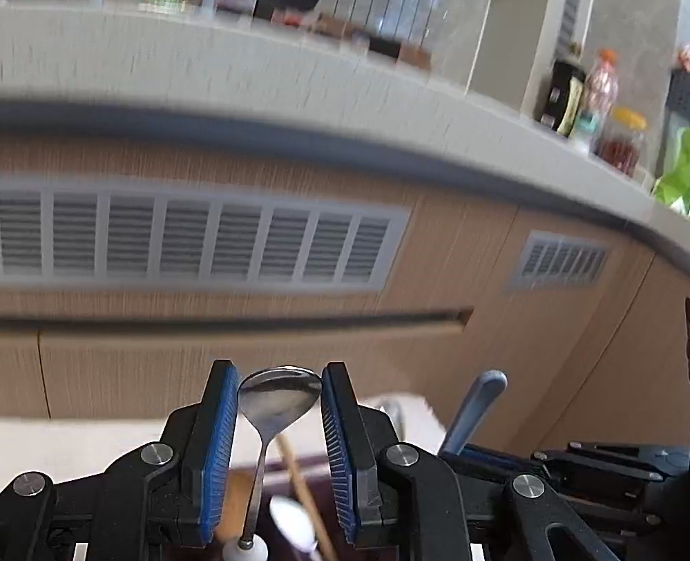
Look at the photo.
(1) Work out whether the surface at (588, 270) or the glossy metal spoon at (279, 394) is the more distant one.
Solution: The surface at (588, 270).
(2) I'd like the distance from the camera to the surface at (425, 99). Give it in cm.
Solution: Around 27.6 centimeters.
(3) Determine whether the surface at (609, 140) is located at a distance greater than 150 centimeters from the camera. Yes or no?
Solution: No.
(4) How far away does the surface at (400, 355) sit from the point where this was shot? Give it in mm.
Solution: Around 458 millimeters.
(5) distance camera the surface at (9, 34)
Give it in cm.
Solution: Around 13.4 centimeters.
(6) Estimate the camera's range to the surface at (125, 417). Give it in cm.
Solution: Around 32.9 centimeters.
